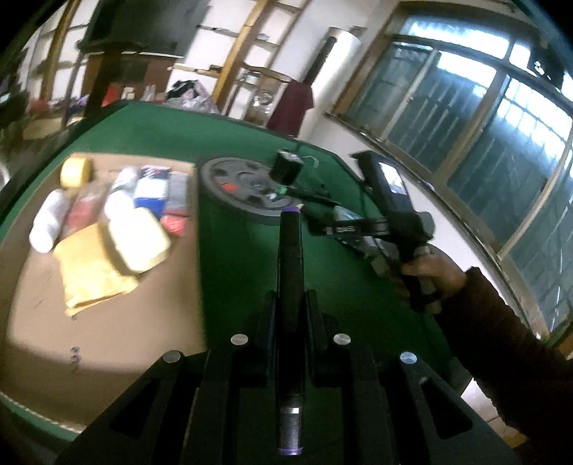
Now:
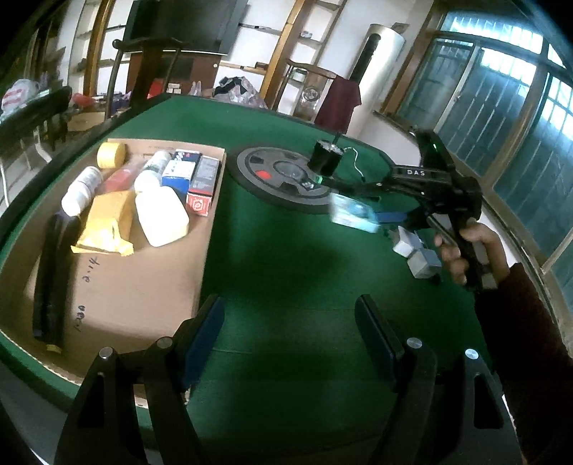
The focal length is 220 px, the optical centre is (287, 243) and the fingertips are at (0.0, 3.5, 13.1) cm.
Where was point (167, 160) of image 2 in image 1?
[136, 179]
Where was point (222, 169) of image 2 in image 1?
[192, 186]
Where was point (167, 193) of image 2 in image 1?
[142, 216]
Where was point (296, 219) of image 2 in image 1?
[264, 232]
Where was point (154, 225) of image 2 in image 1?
[134, 251]
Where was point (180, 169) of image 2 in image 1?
[151, 188]
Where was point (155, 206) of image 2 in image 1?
[134, 231]
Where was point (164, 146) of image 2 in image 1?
[131, 162]
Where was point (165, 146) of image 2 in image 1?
[132, 161]
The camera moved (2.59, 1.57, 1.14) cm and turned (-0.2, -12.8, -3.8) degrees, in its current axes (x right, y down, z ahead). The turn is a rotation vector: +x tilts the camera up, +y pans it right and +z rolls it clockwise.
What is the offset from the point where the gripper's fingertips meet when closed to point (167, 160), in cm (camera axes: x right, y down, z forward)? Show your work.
Match in image 1: (136, 179)
Lens distortion: too large to triangulate
Depth ≈ 22.9 cm
Right of the camera ≈ -14.8 cm
Down from the camera ≈ -10.2 cm
From the fingertips = (right, down, depth) - fingertips = (-14.8, -10.2, 22.9) - (0.0, 3.5, 13.1) = (-14.8, -13.7, 9.8) cm
Between the fingers? no
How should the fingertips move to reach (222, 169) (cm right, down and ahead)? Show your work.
Match in image 1: (192, 186)
Lens distortion: too large to triangulate
Depth ≈ 25.3 cm
Right of the camera ≈ -8.0 cm
Down from the camera ≈ -9.1 cm
From the fingertips = (right, down, depth) - fingertips = (-8.0, -9.1, 25.3) - (0.0, 3.5, 13.1) = (-8.0, -12.6, 12.2) cm
Between the fingers? no
